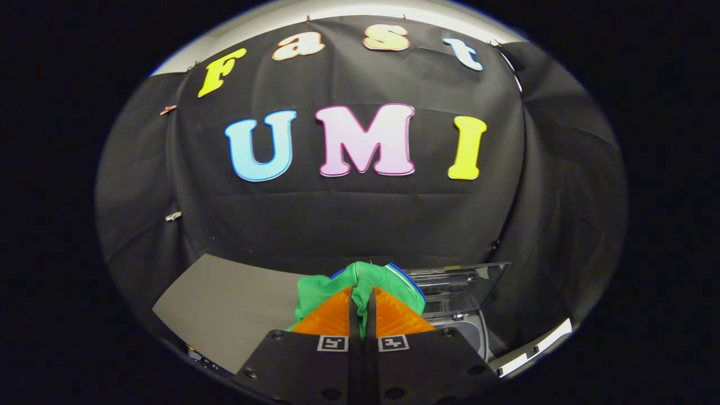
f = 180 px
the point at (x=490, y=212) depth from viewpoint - 31 in
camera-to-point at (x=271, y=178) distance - 27 in
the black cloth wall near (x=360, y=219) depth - 31 in
